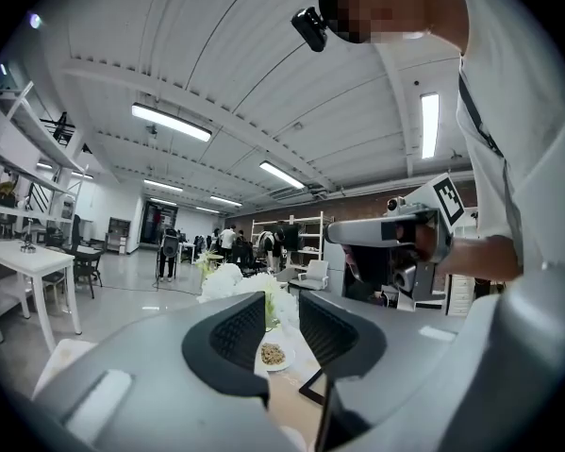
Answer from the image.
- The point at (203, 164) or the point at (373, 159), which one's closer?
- I'd say the point at (373, 159).
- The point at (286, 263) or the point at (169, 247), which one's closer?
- I'd say the point at (169, 247).
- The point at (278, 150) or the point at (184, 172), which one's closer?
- I'd say the point at (278, 150).
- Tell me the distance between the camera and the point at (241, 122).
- Roughly 1.88 meters from the viewpoint.
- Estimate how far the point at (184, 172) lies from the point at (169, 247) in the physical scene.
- Approximately 2.39 meters.
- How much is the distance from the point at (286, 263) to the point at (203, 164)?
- Roughly 3.58 meters.
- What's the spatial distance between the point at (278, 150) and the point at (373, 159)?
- They're about 1.94 meters apart.
